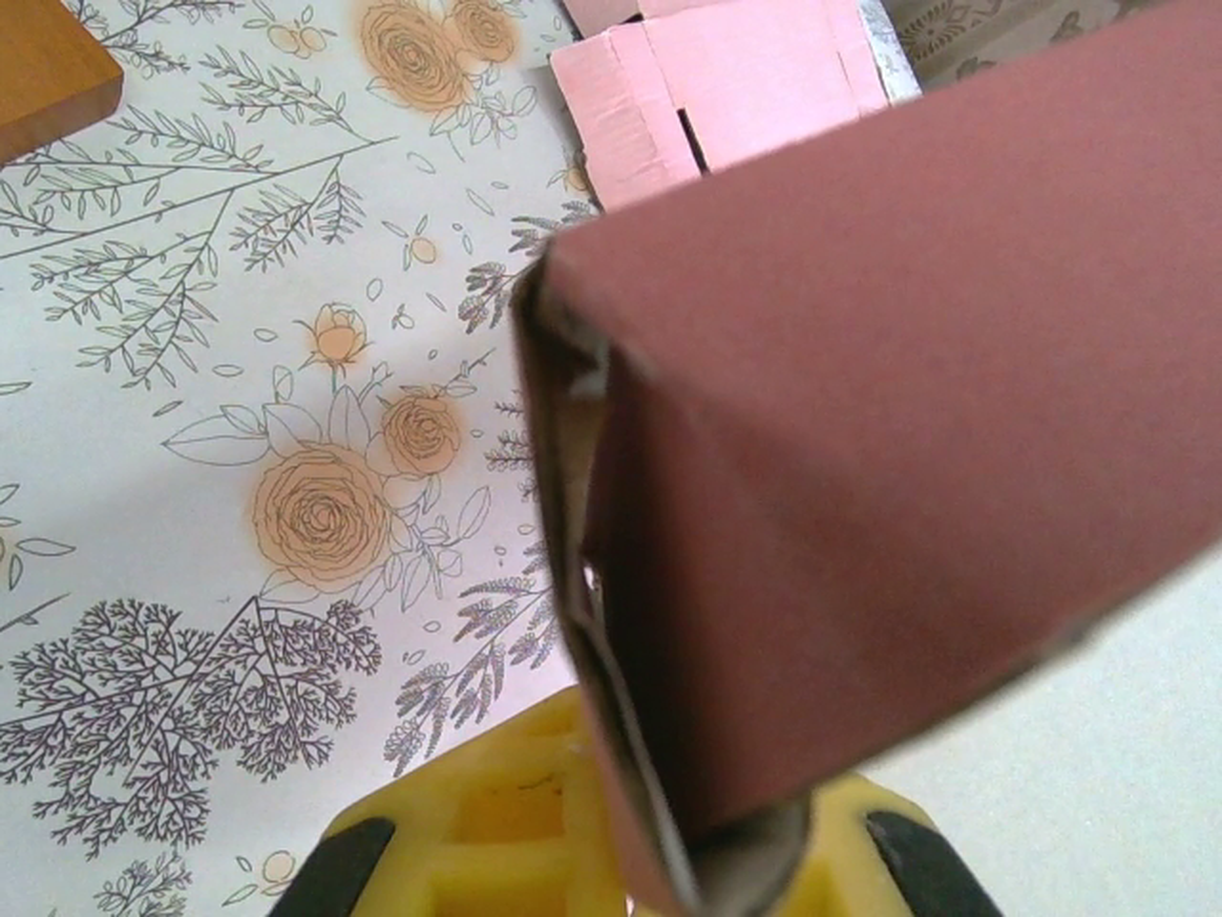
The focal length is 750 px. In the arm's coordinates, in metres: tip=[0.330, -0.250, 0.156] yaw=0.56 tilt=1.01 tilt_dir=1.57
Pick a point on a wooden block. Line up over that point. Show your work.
Wooden block: pixel (62, 85)
Spot straight below the gripper: (287, 732)
Gap right in the image ~ -0.081 m
Gap up in the image ~ 0.145 m
Image right, in the arm's axes = (cos(yaw), sin(yaw)) = (cos(0.56), sin(0.56)) = (0.847, 0.531)
Image up, in the arm's axes = (-sin(yaw), cos(yaw)) = (-0.531, 0.847)
Move = gap right * image right + gap up * image up = -0.081 * (0.847, 0.531) + 0.145 * (-0.531, 0.847) = (-0.146, 0.080) m
Target = tip + move = (0.330, -0.250) + (-0.146, 0.080) = (0.184, -0.170) m
Length of the move = sqrt((-0.146)**2 + 0.080**2) = 0.166 m
Lined up to begin with (within 0.02 m)? 0.166 >= 0.02, so no
